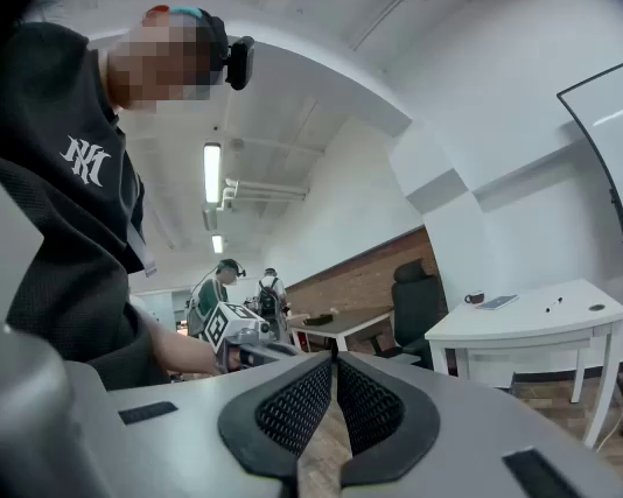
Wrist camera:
Let me know the depth of the cup at (475, 299). Report lengths in metres. No need to be exact.
0.7 m

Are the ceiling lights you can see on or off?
The ceiling lights are on.

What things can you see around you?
I can see people wearing head-mounted gear, white-topped tables, a dark office chair, a cup, a flat rectangular item on a table, and ceiling lights.

Guess how far point (357, 301) is from the lens. Report lengths in metres. No need to be exact.
2.1 m

What distance separates point (225, 139) from the notebook at (498, 301), in metres? No need to be exact.
2.8 m

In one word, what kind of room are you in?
Office

